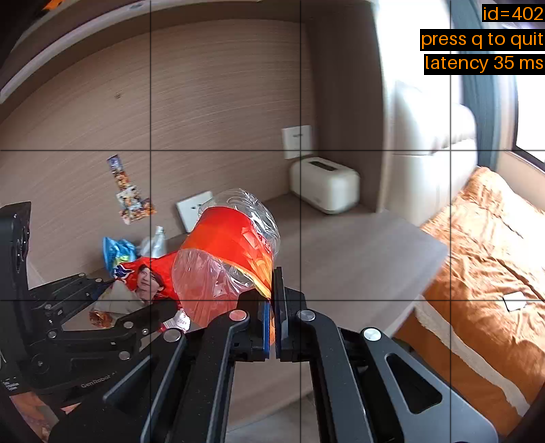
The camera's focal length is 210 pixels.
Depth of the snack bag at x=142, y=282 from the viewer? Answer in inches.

5.4 inches

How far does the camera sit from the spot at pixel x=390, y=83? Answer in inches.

11.9 inches

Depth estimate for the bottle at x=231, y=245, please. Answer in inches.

4.2 inches

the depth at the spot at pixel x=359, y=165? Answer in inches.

18.1 inches

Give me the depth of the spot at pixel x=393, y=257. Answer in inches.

13.5 inches

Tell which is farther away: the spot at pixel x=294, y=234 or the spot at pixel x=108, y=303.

the spot at pixel x=294, y=234

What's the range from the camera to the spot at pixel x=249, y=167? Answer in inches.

19.9 inches

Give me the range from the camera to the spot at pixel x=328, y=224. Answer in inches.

17.9 inches

